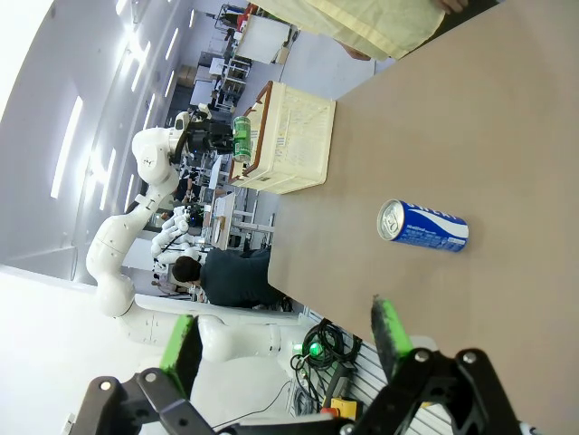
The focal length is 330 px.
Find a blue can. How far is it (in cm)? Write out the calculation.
Location: (424, 226)
Edge pixels: (419, 246), (426, 208)
Span in the image = sqrt((426 - 419)**2 + (246 - 208)**2) = 39 px
Physical span ~ 5.0 cm
Distance = focal length * physical span / span in the image = 330 * 5.0 / 39 = 42.3 cm
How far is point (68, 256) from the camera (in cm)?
306.7
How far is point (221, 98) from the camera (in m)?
5.108
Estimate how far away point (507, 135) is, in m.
0.372
